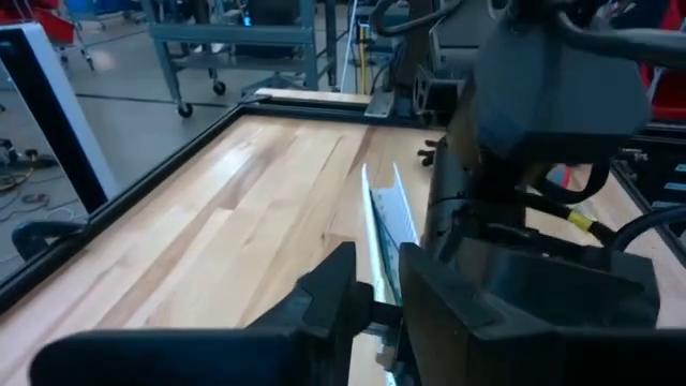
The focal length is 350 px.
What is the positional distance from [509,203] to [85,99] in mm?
3843

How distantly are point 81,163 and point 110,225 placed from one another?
1.314 m

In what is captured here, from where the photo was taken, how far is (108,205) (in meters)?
0.484

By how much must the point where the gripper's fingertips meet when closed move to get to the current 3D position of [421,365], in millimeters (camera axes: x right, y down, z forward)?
(8, 21, -28)

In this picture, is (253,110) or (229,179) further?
(253,110)

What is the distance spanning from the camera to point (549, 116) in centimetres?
13.5

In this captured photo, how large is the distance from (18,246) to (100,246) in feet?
0.284

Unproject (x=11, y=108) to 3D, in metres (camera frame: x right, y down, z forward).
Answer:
(-2.842, -0.739, 2.917)

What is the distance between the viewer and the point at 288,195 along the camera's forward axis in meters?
0.536

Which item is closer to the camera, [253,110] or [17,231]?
[17,231]

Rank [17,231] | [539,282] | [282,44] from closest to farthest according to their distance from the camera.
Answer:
[539,282] < [17,231] < [282,44]

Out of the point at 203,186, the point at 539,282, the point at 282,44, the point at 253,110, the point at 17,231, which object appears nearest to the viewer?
the point at 539,282

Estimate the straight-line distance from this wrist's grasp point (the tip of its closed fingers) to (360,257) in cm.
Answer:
32.4

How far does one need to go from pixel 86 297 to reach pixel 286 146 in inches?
15.57

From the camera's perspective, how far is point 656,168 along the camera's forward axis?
737mm

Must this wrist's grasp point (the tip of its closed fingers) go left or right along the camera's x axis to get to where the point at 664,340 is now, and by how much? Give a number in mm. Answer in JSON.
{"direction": "right", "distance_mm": 22}

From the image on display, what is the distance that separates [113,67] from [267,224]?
170.54 inches

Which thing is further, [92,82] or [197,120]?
[92,82]

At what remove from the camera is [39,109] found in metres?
1.337

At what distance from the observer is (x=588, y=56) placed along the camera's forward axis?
0.447ft

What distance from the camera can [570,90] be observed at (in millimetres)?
135

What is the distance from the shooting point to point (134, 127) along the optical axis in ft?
8.437

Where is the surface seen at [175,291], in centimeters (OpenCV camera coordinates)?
(-19.1, 10.6, 38.6)

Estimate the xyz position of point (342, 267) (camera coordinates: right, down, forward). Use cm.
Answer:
(-0.1, 1.7, 8.4)

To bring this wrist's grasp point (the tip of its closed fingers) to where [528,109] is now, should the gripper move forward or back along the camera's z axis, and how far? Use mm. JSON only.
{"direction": "forward", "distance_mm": 27}

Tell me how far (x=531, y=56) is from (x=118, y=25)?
7024 mm

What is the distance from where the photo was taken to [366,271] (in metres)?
0.409
